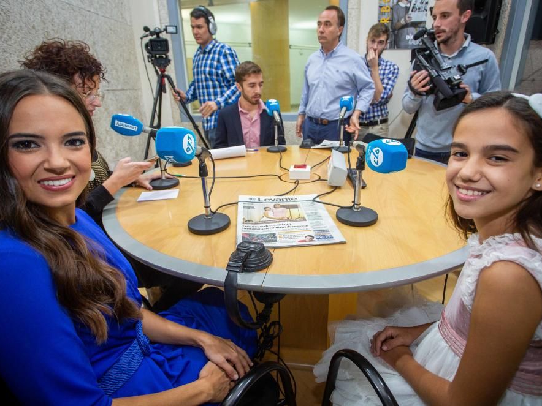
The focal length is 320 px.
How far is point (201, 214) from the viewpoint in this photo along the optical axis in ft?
3.85

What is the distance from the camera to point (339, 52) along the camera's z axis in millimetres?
2643

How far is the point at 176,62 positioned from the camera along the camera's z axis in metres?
3.67

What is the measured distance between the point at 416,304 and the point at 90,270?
0.99 meters

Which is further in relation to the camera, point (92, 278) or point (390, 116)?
point (390, 116)

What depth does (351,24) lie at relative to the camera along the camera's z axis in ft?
10.3

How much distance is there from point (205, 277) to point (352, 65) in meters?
2.39

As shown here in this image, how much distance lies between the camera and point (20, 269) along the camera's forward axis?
0.52 metres

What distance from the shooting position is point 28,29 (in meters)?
2.19

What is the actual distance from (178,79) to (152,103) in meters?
0.43

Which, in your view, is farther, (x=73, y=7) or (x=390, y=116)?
(x=390, y=116)

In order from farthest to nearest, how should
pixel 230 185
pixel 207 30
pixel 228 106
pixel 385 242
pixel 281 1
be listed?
pixel 281 1 > pixel 207 30 > pixel 228 106 > pixel 230 185 > pixel 385 242

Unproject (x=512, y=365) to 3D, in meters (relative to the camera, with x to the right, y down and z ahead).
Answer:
(0.44, 0.29, 0.57)

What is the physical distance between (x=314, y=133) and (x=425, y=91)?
99 cm

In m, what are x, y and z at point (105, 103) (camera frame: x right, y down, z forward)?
(-1.57, -0.94, 3.01)

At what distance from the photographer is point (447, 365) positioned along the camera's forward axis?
2.39 ft

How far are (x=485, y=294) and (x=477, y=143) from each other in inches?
11.7

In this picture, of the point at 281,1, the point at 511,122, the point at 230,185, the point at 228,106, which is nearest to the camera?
the point at 511,122

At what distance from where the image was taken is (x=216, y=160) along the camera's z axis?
6.41 feet

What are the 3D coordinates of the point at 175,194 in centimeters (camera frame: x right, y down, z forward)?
(-42, -4, 140)

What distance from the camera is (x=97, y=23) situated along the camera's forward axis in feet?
9.64

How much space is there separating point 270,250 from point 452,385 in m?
0.51

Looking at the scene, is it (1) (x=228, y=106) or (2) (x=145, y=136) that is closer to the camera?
(1) (x=228, y=106)
